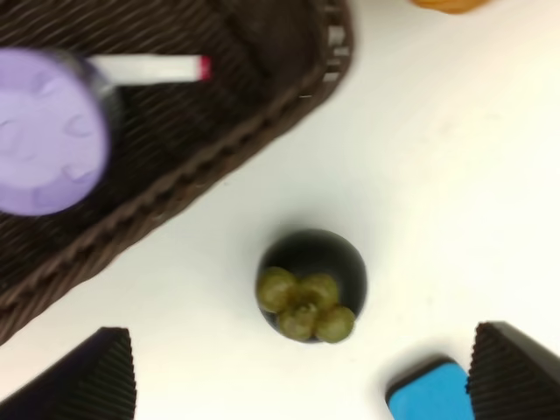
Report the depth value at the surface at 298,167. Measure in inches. Roughly 12 in from the viewpoint.
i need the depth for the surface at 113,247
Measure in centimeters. Its depth is about 22 cm.
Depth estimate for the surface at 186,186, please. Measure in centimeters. About 22 cm from the camera.
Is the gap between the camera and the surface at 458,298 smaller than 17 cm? no
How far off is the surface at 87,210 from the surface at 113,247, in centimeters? It comes to 9 cm.
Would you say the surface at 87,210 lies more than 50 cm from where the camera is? no
